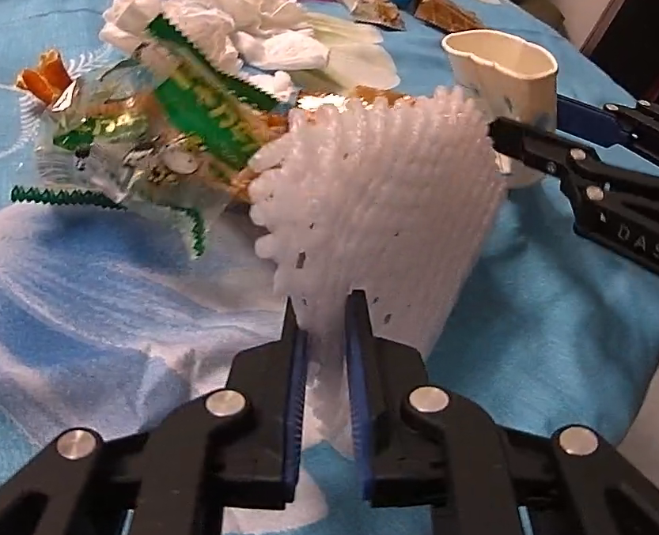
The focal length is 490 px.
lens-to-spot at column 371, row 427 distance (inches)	3.1
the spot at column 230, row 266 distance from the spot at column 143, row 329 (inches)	1.6
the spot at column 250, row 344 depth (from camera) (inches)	5.9
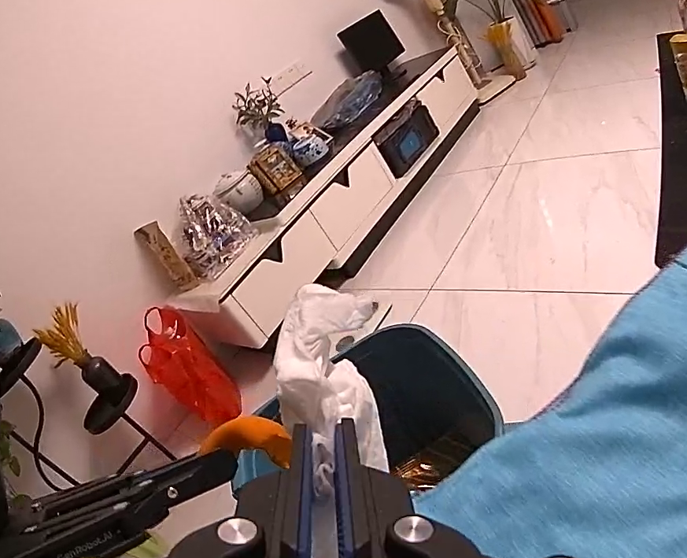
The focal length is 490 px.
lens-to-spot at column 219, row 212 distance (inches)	69.4
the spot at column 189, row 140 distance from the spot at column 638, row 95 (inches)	81.4
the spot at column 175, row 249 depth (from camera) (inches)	66.4
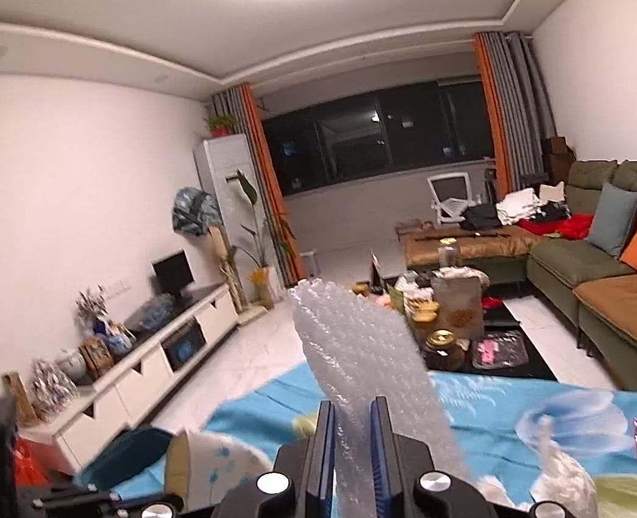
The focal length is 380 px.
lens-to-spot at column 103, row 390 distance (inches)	64.5
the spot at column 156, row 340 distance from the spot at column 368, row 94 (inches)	155.3
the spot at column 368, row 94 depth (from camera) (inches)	180.0
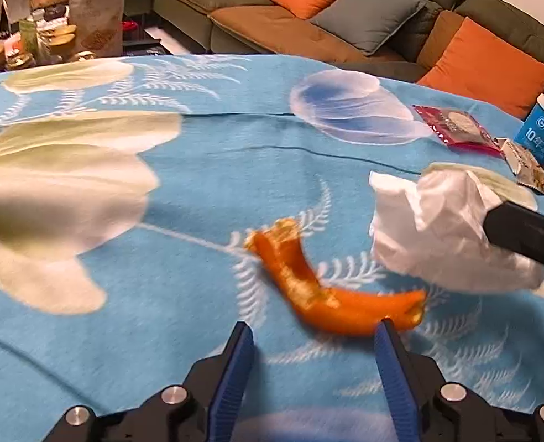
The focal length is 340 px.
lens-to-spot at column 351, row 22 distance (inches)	50.4
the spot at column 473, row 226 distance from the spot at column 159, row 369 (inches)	5.3
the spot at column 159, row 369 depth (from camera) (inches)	4.4
